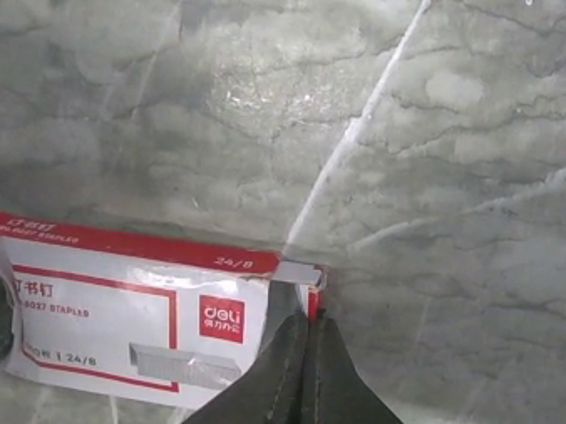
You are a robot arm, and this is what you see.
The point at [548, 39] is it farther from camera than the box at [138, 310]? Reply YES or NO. NO.
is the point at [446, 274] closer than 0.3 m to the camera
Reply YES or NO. YES.
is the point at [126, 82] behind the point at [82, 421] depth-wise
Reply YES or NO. NO.
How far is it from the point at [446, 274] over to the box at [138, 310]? Roughly 0.07 m in a straight line.
